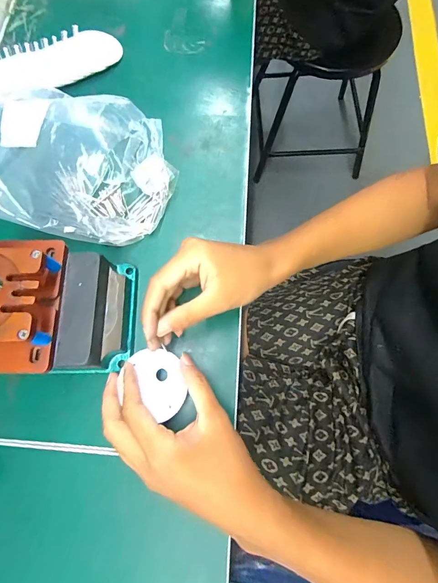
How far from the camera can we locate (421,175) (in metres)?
0.372

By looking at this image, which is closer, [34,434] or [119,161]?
[34,434]

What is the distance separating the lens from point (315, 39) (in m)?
0.730

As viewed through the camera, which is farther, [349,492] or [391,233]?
[349,492]

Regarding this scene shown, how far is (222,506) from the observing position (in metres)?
0.268

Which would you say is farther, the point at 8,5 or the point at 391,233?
the point at 8,5

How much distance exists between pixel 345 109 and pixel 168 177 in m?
1.217

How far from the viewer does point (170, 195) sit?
378 mm

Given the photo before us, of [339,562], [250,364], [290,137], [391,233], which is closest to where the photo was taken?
[339,562]

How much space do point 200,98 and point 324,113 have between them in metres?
1.097

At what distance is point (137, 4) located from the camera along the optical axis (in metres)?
0.453

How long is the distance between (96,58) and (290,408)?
0.513 meters

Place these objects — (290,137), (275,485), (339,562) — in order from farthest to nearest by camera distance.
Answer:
(290,137) → (275,485) → (339,562)

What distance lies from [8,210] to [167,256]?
0.523ft

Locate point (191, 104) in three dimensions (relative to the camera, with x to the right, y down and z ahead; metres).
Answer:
(-0.035, -0.237, 0.418)

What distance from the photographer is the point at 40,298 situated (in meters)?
0.285

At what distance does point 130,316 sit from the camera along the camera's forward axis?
1.144ft

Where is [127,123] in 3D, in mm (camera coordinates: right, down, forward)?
(-105, -193, 380)

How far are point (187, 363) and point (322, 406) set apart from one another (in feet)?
0.760

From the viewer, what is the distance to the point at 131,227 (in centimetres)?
37.2

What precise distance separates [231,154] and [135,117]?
0.383 feet

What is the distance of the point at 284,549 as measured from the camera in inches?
10.71

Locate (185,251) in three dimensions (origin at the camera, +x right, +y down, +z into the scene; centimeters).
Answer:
(-2.8, -3.4, 28.5)
